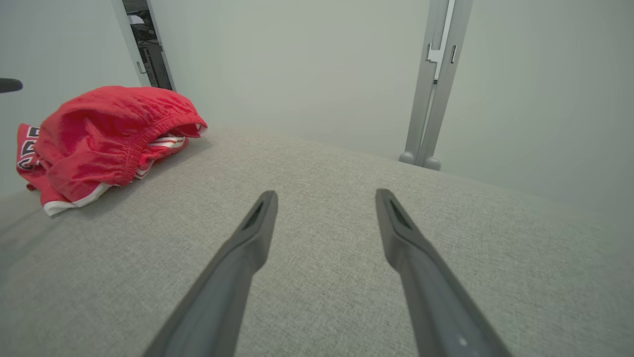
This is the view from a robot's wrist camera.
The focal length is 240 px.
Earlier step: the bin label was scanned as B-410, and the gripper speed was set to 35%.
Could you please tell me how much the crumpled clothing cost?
Sorry, the photo can't show that.

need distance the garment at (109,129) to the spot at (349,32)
Roughly 54.0 cm in a straight line.

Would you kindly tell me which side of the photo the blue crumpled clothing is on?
The crumpled clothing is actually red, and it is on the left side.

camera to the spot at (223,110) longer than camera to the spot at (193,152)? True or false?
true

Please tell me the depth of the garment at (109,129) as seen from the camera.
Roughly 29.1 cm from the viewpoint.

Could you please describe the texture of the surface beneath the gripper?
Fine, speckled, fabric-like

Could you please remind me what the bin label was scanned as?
B-410

